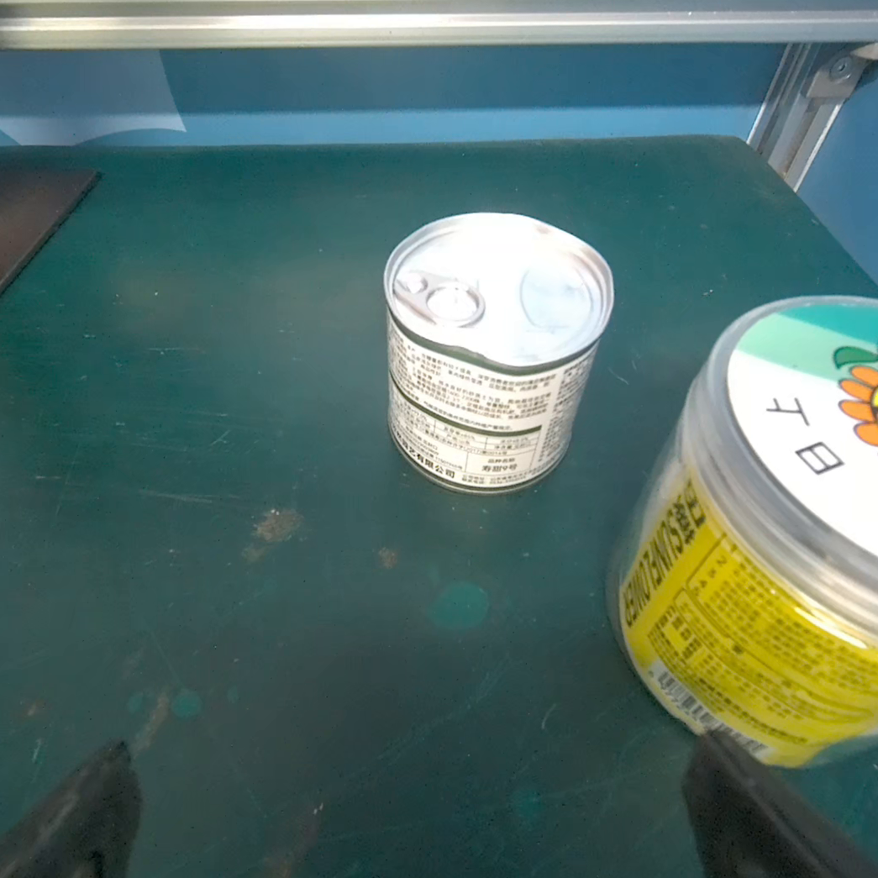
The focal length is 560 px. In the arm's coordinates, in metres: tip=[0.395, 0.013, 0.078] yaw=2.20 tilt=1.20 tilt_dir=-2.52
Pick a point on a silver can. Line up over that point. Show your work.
Silver can: pixel (496, 283)
Spot straight below the gripper: (413, 864)
Gap right in the picture ≈ 0.028 m
Gap up in the picture ≈ 0.150 m
Picture right, in the arm's axes = (cos(yaw), sin(yaw)) = (cos(2.20), sin(2.20)) = (-0.589, 0.808)
Picture up, in the arm's axes = (-sin(yaw), cos(yaw)) = (-0.808, -0.589)
Move = gap right · picture right + gap up · picture up = 0.028 · (-0.589, 0.808) + 0.150 · (-0.808, -0.589) = (-0.138, -0.066) m
Target = tip + move = (0.395, 0.013) + (-0.138, -0.066) = (0.257, -0.053) m
Length of the move = √((-0.138)² + (-0.066)²) = 0.153 m
Lined up already (within 0.02 m)? 0.153 ≥ 0.02, so no
